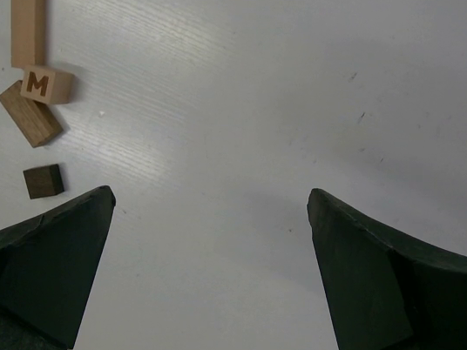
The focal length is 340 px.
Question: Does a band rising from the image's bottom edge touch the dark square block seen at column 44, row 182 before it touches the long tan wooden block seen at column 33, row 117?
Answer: yes

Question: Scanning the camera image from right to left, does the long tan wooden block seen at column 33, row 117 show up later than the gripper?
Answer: yes

